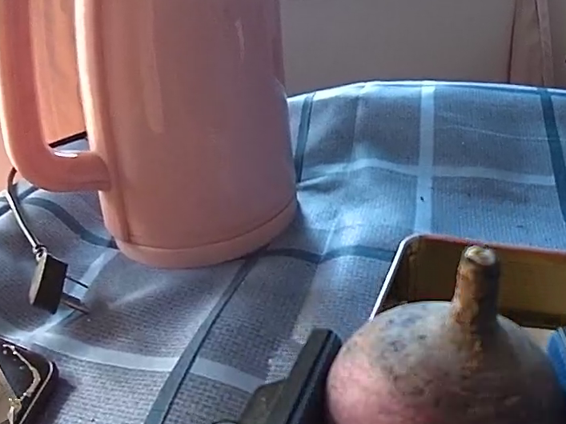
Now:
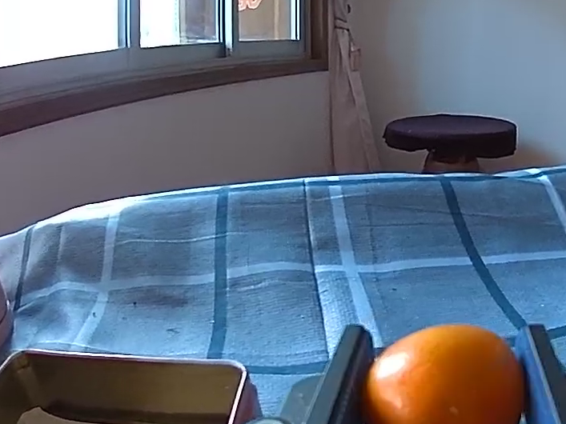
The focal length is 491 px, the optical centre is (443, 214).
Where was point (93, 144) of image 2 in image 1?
[289, 26]
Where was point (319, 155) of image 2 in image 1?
[498, 69]
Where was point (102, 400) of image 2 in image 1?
[506, 298]
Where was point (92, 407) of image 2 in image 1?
hidden
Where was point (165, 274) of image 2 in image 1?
[500, 168]
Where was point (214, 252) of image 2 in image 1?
[550, 155]
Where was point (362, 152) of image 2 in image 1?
[539, 73]
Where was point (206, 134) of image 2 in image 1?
[399, 31]
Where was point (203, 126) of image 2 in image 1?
[396, 24]
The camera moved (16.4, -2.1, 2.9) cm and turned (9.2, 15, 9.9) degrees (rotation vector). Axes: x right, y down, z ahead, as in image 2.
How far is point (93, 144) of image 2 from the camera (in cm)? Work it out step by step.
Match in image 1: (289, 26)
Lens distortion: too large to triangulate
Depth ≈ 104.1 cm
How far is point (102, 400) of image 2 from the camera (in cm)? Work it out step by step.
Match in image 1: (506, 298)
Lens distortion: too large to triangulate
Depth ≈ 20.3 cm
